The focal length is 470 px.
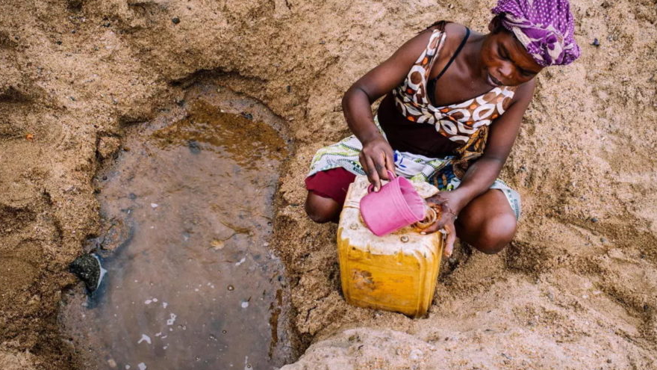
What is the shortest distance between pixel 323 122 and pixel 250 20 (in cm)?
75

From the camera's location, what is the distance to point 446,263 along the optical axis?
2.10 m

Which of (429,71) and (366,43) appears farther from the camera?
(366,43)

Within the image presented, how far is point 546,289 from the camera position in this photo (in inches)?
74.6

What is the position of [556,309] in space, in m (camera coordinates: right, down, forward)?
(0.89, 0.48, 1.80)

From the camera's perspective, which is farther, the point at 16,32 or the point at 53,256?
the point at 16,32

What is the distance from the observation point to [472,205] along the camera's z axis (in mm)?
1839

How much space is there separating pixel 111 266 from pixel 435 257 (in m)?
1.44

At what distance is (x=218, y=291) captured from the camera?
6.83 ft

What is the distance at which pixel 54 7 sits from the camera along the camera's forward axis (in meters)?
2.61

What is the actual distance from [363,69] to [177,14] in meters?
1.08

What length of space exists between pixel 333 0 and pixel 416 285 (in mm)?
1808

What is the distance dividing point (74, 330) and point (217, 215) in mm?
767

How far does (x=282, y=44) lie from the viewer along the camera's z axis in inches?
107

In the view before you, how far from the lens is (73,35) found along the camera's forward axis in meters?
2.63

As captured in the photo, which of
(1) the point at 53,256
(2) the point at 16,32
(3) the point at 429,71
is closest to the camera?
(3) the point at 429,71

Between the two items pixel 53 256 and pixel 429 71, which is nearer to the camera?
pixel 429 71

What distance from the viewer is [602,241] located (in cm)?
205

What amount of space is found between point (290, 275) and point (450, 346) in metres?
0.80

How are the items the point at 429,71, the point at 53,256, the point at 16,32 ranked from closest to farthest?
the point at 429,71
the point at 53,256
the point at 16,32

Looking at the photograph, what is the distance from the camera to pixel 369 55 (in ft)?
8.54

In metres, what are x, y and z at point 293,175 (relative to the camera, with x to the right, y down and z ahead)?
(-0.18, -0.05, 2.44)

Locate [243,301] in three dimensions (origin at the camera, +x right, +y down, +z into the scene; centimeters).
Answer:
(-38, 51, 206)
